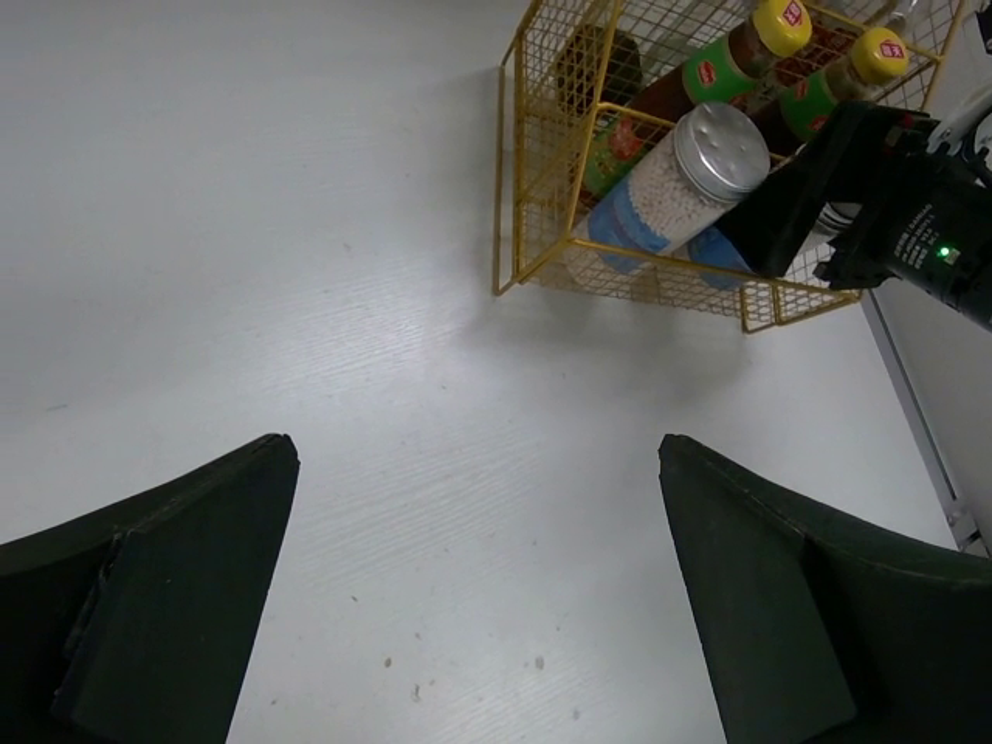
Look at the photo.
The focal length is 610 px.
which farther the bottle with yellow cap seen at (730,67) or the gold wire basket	gold wire basket
